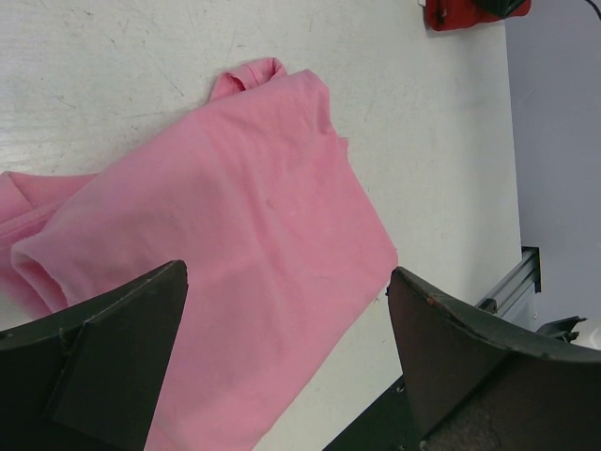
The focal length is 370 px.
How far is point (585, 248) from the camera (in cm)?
64.4
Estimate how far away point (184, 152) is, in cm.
22.0
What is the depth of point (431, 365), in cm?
9.9
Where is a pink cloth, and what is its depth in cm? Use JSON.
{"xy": [247, 193], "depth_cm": 25.2}
